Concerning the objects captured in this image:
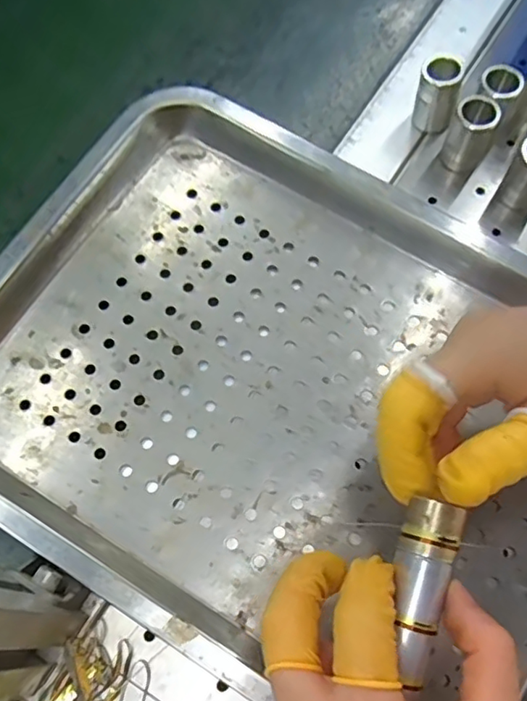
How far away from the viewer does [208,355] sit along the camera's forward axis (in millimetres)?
303

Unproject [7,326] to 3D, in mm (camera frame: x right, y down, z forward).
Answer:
(-134, -8, 306)

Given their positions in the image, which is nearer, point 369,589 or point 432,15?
point 369,589

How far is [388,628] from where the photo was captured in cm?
16.0

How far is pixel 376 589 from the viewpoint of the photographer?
174 millimetres

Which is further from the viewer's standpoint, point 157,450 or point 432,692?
point 157,450

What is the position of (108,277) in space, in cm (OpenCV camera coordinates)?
(-8.4, -3.4, 32.2)

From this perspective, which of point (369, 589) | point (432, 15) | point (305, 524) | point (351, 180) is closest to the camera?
point (369, 589)

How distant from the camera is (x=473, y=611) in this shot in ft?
0.586

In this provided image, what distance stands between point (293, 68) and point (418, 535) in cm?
32.4

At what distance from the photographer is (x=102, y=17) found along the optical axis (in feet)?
1.417

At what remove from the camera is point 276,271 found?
0.327m

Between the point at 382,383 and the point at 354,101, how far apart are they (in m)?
0.193

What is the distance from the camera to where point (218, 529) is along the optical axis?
259 millimetres

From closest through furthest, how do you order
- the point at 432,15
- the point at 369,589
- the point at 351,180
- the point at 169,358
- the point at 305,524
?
the point at 369,589, the point at 305,524, the point at 169,358, the point at 351,180, the point at 432,15

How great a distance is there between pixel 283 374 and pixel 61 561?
0.140 metres

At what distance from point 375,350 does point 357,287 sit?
0.124 feet

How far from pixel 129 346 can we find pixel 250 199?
110 mm

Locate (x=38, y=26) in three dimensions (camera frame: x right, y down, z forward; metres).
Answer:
(-0.150, -0.204, 0.429)

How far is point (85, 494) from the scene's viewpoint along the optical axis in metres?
0.266

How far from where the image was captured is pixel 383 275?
0.327 metres

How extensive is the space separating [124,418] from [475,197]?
23.2 centimetres

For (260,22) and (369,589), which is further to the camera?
(260,22)
